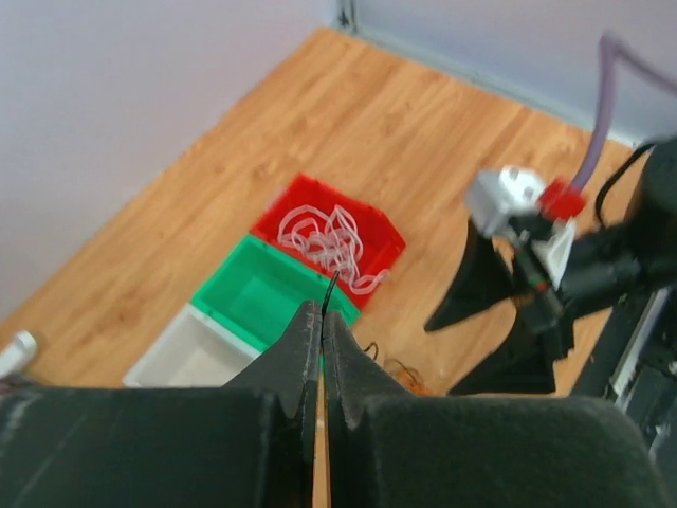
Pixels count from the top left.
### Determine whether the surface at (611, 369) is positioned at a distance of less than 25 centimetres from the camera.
No

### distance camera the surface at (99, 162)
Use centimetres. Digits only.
67.7

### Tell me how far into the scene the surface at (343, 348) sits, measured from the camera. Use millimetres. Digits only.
103

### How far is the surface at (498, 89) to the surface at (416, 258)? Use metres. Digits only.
0.431

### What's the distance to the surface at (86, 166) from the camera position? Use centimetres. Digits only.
66.0

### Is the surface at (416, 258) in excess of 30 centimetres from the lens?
Yes

